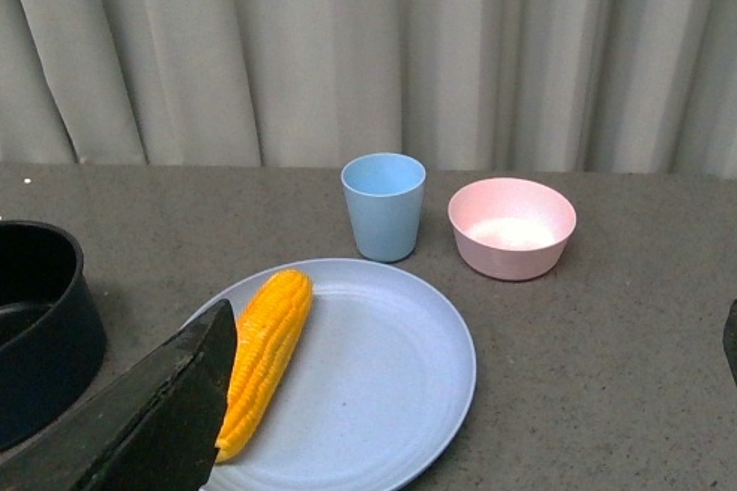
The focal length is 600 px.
The separation between the fingertips and the plate near (376, 390) measures 35 cm.
